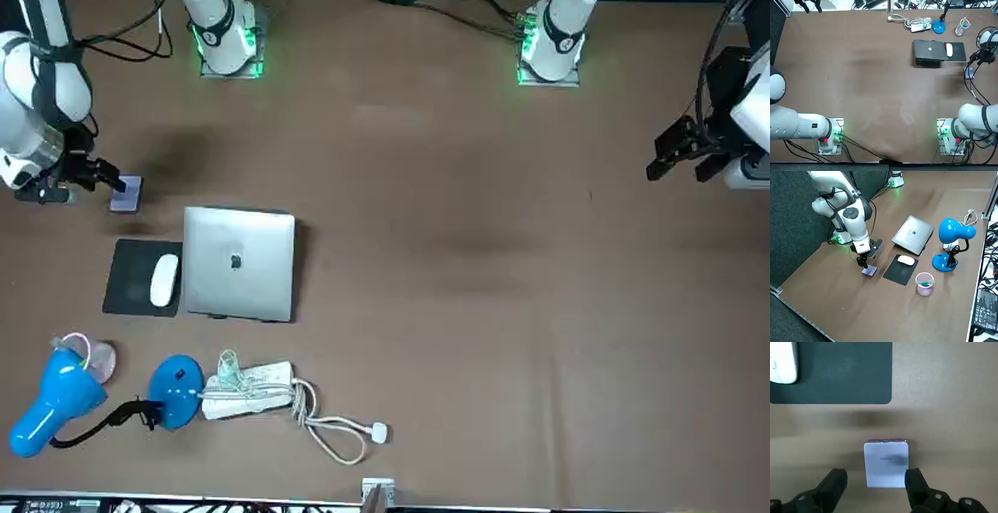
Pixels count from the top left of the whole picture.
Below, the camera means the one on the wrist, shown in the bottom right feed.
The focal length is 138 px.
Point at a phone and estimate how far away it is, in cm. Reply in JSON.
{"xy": [886, 463], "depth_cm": 23.2}
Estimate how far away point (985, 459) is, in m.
0.24
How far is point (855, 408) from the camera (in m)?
0.23
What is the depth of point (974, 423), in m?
0.23
